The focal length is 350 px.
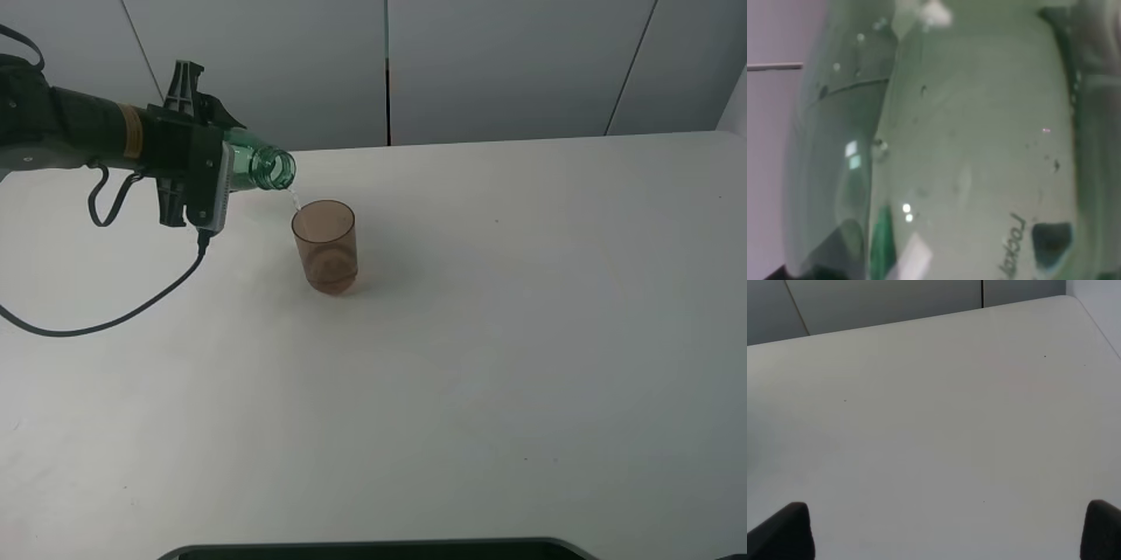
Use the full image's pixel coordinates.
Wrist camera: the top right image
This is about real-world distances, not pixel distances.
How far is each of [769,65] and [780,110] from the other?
50mm

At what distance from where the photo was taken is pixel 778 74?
1.291ft

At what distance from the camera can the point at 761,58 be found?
0.387 metres

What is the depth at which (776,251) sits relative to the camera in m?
0.383

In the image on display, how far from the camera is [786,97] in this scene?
1.294ft

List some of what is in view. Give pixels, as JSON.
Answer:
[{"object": "bottle", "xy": [969, 146]}]

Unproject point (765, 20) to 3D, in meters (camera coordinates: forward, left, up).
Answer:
(0.386, 0.180, 0.126)

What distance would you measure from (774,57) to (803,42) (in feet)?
0.115

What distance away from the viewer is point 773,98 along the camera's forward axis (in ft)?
1.279

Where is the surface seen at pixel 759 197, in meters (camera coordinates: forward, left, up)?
(0.377, 0.183, -0.063)

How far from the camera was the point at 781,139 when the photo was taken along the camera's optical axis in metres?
0.389

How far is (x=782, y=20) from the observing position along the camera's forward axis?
0.390 metres

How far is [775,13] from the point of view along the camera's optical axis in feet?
1.272
